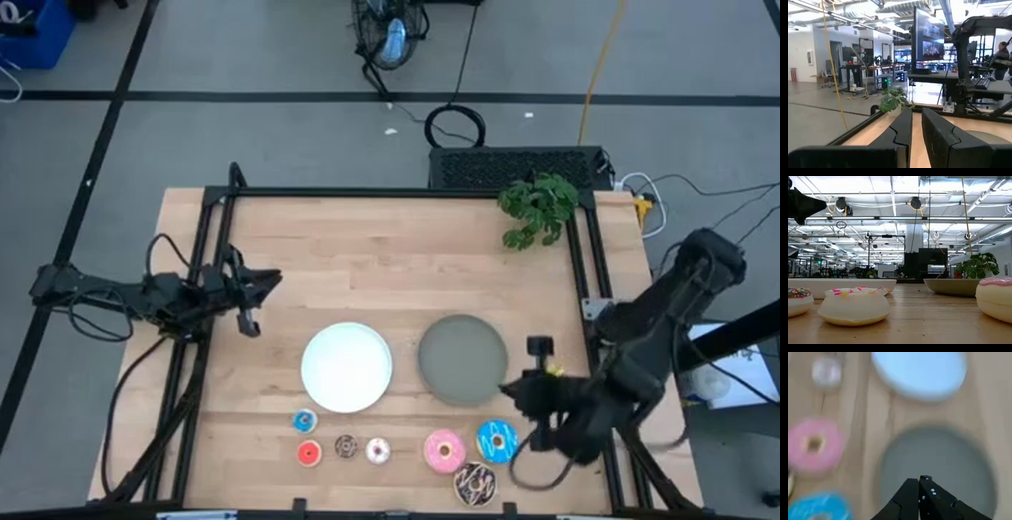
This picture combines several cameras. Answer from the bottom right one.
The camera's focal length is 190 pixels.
Q: What's the along-axis gap between the gripper tips and the grey plate near (936, 470), in cm?
A: 18.8
Q: Hey, is the hand aimed at the grey plate near (936, 470) to within about 4cm? Return a boolean.
A: false
